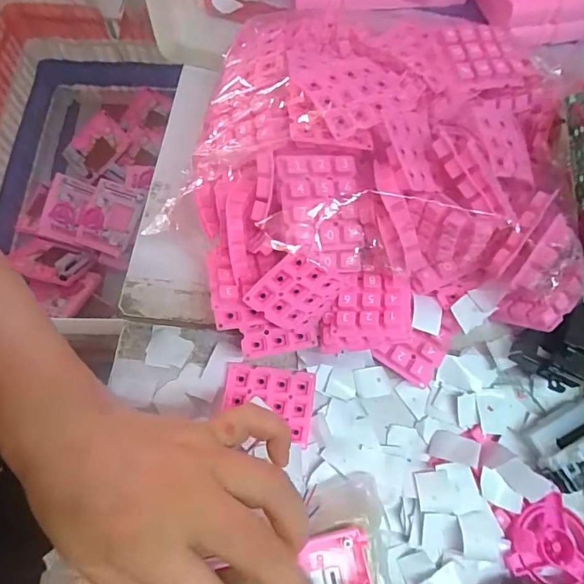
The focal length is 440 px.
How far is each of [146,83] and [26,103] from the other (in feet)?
0.972

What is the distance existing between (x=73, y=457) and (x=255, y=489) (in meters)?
0.086

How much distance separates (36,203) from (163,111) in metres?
0.414

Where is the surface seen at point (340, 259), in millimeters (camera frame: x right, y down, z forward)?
(31, -21, 279)

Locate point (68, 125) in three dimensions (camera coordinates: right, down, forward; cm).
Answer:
(-59.6, -44.3, 118.0)

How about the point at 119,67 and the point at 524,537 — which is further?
the point at 119,67

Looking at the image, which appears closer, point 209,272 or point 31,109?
point 209,272

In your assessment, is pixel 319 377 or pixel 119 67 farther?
pixel 119 67

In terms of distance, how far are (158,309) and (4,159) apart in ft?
3.066

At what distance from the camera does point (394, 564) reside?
271 mm

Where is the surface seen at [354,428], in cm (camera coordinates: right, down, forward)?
(4.3, 9.2, 29.9)

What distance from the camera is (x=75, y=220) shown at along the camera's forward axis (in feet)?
3.348

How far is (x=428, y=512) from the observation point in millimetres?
269

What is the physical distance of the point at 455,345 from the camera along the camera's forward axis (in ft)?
1.014

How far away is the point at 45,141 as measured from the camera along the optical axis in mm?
1157

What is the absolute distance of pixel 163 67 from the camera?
1.123 m

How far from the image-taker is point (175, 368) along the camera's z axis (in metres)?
0.310

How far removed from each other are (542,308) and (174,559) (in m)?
0.252

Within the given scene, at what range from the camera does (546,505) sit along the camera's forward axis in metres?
0.275

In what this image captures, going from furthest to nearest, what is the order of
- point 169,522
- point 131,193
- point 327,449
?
point 131,193 → point 327,449 → point 169,522

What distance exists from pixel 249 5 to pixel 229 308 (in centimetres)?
29.9

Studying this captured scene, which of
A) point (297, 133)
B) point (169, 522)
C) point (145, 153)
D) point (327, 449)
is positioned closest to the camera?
point (169, 522)

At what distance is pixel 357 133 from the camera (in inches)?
10.27
